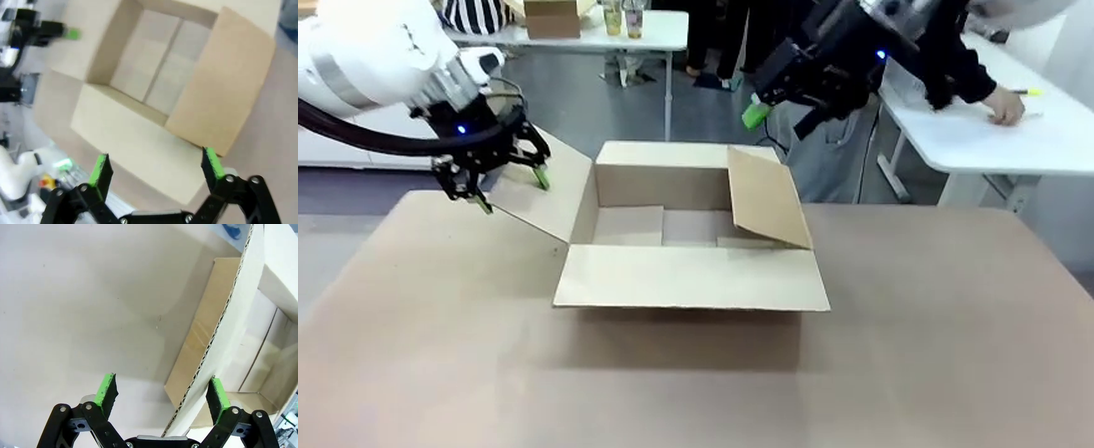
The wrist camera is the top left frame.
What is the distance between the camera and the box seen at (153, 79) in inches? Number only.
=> 16.8
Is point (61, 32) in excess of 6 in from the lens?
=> yes
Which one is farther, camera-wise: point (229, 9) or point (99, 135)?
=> point (99, 135)
